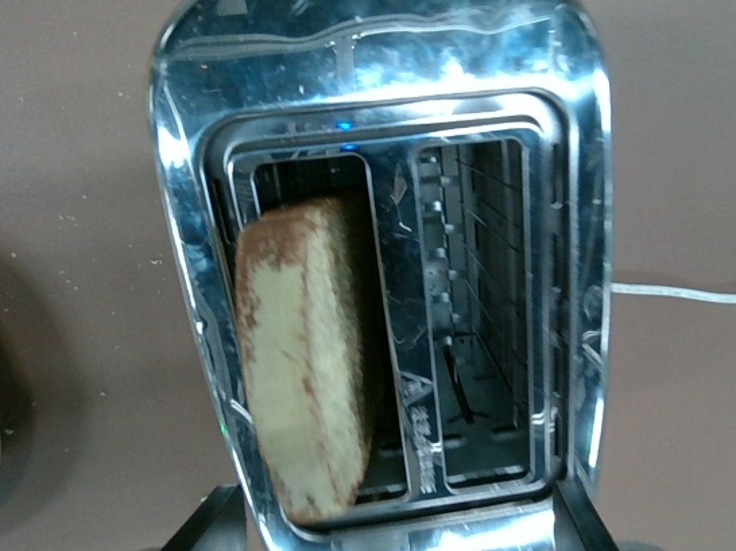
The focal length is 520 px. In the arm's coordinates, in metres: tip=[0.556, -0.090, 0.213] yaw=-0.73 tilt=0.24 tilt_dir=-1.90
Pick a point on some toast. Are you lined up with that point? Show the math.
Toast: at (309, 363)
Spot straight below the gripper: (395, 424)
Error right in the image ~ -0.024 m
Error up in the image ~ 0.044 m
Image right, in the arm's axes = (cos(yaw), sin(yaw)) = (cos(-0.73), sin(-0.73)) = (0.745, -0.667)
Image up, in the arm's axes = (-sin(yaw), cos(yaw)) = (0.667, 0.745)
Move = error right * image right + error up * image up = -0.024 * (0.745, -0.667) + 0.044 * (0.667, 0.745) = (0.011, 0.049) m
New position = tip + move = (0.556, -0.090) + (0.011, 0.049) = (0.567, -0.041) m
Distance to move = sqrt(0.011**2 + 0.049**2) = 0.050 m
Lined up (within 0.02 m)? 0.050 >= 0.02, so no
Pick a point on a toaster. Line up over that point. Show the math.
Toaster: at (386, 57)
Spot straight below the gripper: (395, 424)
Error right in the image ~ 0.002 m
Error up in the image ~ 0.128 m
Image right, in the arm's axes = (cos(yaw), sin(yaw)) = (cos(-0.73), sin(-0.73)) = (0.745, -0.667)
Image up, in the arm's axes = (-sin(yaw), cos(yaw)) = (0.667, 0.745)
Move = error right * image right + error up * image up = 0.002 * (0.745, -0.667) + 0.128 * (0.667, 0.745) = (0.087, 0.094) m
New position = tip + move = (0.556, -0.090) + (0.087, 0.094) = (0.643, 0.004) m
Distance to move = sqrt(0.087**2 + 0.094**2) = 0.128 m
Lined up already (within 0.02 m)? 0.128 >= 0.02, so no
